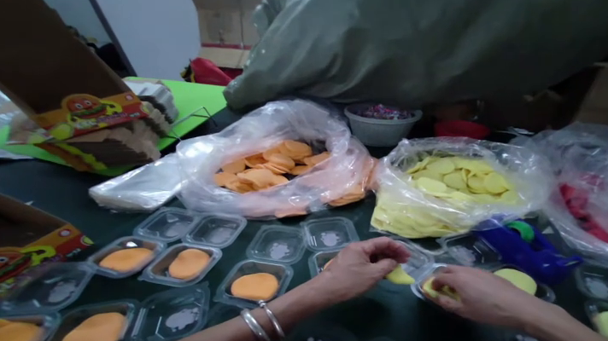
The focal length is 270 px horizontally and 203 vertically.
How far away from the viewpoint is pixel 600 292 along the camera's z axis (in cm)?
30.7

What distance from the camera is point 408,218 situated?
0.451 m

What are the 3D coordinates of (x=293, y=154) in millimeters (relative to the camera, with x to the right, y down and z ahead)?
(-23, -53, 757)

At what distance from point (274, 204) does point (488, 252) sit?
39.6 cm

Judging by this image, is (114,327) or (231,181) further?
(231,181)

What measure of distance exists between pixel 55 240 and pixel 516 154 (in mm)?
812

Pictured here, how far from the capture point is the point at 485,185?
0.558 m

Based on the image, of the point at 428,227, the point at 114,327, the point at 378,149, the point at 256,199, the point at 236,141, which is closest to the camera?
the point at 114,327

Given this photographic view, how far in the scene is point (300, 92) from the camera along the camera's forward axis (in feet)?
2.974

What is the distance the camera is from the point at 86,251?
1.623 ft

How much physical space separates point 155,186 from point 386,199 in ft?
1.584

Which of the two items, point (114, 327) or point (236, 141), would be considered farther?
point (236, 141)

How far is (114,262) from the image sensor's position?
43.0cm

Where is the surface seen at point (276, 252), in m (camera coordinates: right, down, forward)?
(-0.046, 0.182, 0.441)

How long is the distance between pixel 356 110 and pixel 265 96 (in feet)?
0.937

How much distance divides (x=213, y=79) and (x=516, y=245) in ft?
7.398

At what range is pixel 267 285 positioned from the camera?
363mm

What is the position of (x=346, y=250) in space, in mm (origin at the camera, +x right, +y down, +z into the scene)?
(48, 119, 286)

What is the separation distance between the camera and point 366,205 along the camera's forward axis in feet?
1.923

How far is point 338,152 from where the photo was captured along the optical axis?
1.935 feet

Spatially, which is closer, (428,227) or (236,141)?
(428,227)

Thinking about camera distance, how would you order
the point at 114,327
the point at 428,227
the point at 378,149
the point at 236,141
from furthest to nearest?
1. the point at 378,149
2. the point at 236,141
3. the point at 428,227
4. the point at 114,327

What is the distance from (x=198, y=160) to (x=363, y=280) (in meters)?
0.432
